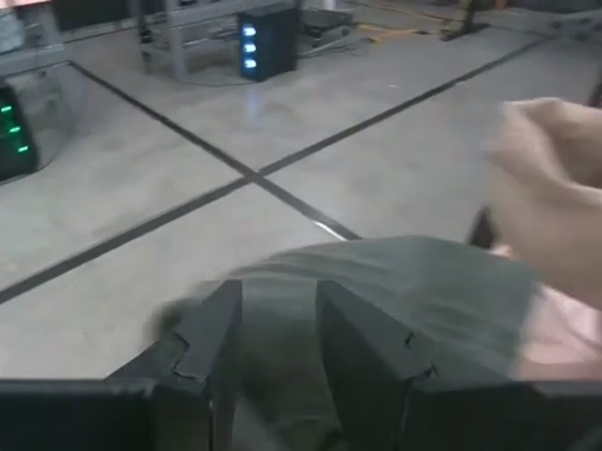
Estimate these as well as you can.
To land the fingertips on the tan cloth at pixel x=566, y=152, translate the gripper 9 in to the right, 0 in up and 8 in forward.
